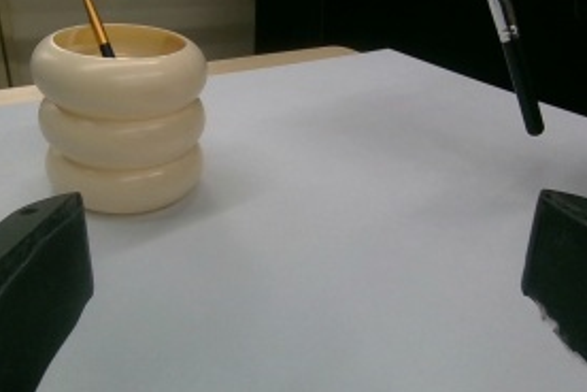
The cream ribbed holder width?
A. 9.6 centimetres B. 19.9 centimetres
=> A
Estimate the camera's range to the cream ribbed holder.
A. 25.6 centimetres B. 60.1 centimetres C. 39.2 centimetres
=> A
